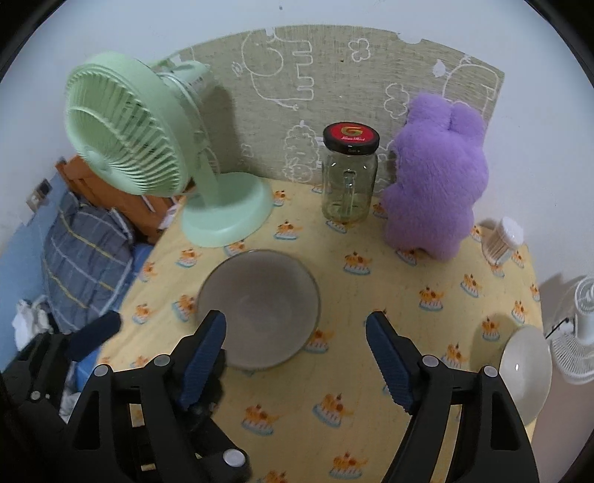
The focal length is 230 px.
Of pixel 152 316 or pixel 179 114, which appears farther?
pixel 152 316

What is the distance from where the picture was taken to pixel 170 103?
0.136 meters

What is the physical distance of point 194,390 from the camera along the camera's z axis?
69 mm

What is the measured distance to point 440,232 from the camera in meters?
0.250

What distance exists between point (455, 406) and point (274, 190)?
17.39 inches

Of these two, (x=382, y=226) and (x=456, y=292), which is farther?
(x=382, y=226)

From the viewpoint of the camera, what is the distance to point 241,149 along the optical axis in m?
0.395

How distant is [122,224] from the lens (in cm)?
72.0

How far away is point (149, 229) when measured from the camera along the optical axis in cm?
77.4

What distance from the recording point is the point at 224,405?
216 millimetres

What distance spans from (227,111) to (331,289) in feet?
1.114

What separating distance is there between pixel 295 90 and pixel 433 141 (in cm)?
20.4

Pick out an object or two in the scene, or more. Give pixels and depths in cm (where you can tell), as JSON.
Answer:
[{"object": "white bowl", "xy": [525, 366]}, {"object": "table", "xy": [371, 390], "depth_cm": 21.4}, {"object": "white fan", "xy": [579, 331]}, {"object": "green desk fan", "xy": [130, 138], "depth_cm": 13.8}, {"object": "purple plush toy", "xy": [434, 178], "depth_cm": 22.2}, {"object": "small clear container", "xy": [503, 242]}]

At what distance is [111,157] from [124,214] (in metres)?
0.782

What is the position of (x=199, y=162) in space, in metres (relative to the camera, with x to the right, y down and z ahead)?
(-0.134, -0.130, 0.285)

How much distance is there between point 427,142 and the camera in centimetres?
21.5

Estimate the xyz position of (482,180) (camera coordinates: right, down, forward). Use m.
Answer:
(0.232, -0.092, 0.201)

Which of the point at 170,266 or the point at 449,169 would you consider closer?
the point at 449,169
